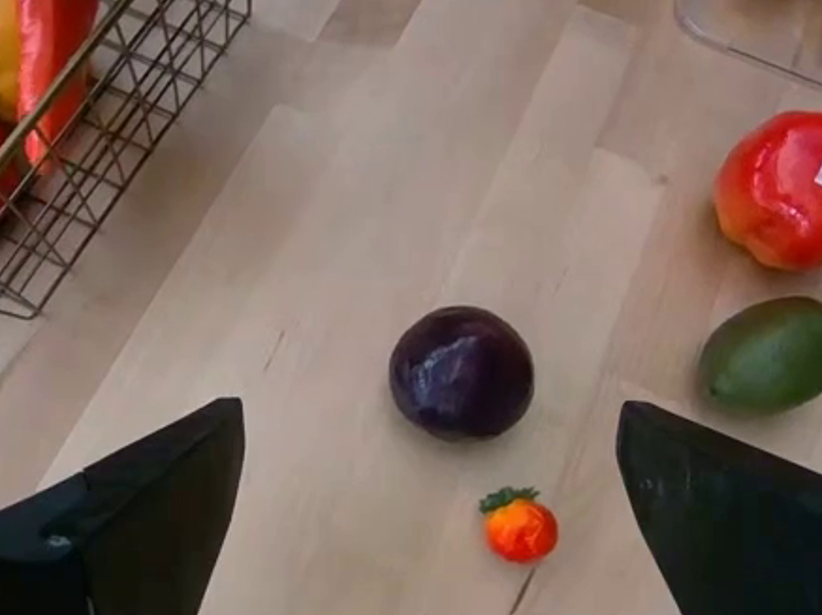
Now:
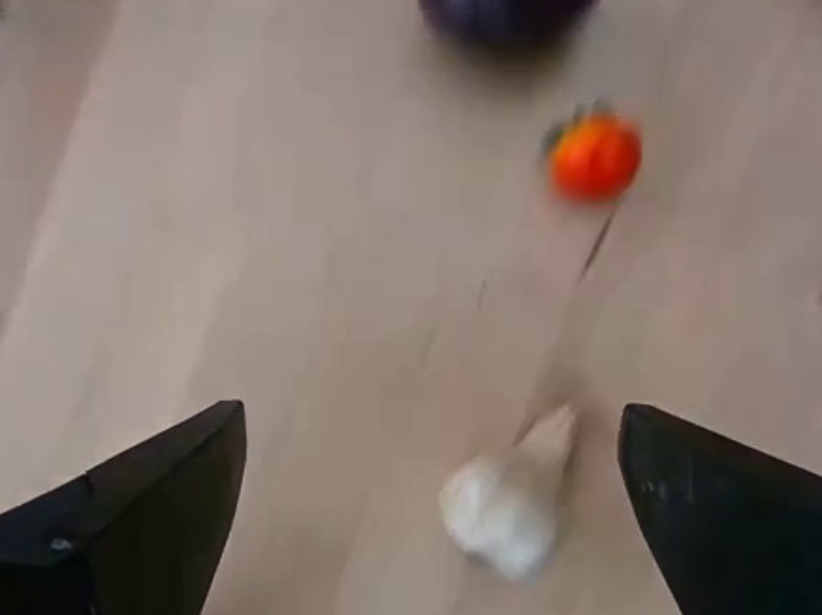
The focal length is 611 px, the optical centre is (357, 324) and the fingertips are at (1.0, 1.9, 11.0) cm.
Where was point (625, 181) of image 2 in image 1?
[542, 555]
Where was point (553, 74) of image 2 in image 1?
[489, 450]
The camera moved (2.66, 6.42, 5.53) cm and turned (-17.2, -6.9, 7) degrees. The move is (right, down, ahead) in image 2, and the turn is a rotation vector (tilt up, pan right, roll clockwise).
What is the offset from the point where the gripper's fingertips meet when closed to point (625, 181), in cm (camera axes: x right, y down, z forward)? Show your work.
In image 1: (542, 555)
Lens distortion: small
Without the rotation = (542, 555) rotated by (17.2, 6.9, -7) degrees = (628, 340)
Disparity in y = 340 − 181 = 159 px
Pixels from centre = 340 − 324 = 16 px
Depth = (focal length × move down − pixels from centre × move ahead) / disparity = (611 × 6.42 − 16 × 5.53) / 159 = (3922.62 − 88.48) / 159 = 3834.14 / 159 = 24.1 cm
Right of the camera = (x − centre x) × depth / focal length = (625 − 357) × 24.1 / 611 = 10.6 cm
Down from the camera = (y − centre y) × depth / focal length = (181 − 324) × 24.1 / 611 = -5.6 cm
From the fingertips = (right, down, depth) − fingertips = (10.6, -5.6, 24.1) − (1.0, 1.9, 11.0) = (9.6, -7.5, 13.1) cm
Between the fingers? no
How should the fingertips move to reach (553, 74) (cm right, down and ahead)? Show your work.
In image 1: (489, 450)
Lens distortion: small
Without the rotation = (489, 450) rotated by (17.2, 6.9, -7) degrees = (570, 244)
Disparity in y = 244 − 74 = 170 px
Pixels from centre = 244 − 324 = -80 px
Depth = (focal length × move down − pixels from centre × move ahead) / disparity = (611 × 6.42 − (-80) × 5.53) / 170 = (3922.62 − (-442.4)) / 170 = 4365.02 / 170 = 25.7 cm
Right of the camera ≈ 8.3 cm
Down from the camera ≈ -10.6 cm
From the fingertips = (right, down, depth) − fingertips = (8.3, -10.6, 25.7) − (1.0, 1.9, 11.0) = (7.3, -12.5, 14.7) cm
Between the fingers? no
